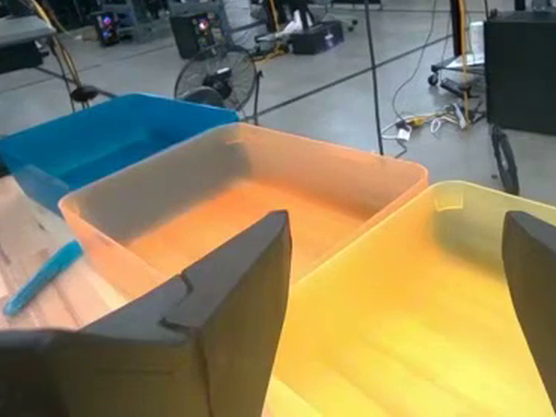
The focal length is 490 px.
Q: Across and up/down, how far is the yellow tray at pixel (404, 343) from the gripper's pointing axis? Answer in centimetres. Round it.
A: It's 2 cm to the right and 16 cm down.
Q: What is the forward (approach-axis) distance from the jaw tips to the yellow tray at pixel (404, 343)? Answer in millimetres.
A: About 141 mm.
